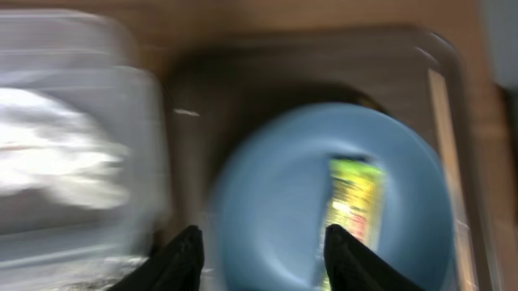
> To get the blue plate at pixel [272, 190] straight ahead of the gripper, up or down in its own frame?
down
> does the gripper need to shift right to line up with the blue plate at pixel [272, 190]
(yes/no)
yes
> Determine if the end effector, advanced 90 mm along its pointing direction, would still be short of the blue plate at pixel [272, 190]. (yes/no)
yes
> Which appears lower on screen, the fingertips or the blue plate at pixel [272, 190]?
the fingertips
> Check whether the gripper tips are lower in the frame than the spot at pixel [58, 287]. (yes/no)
no
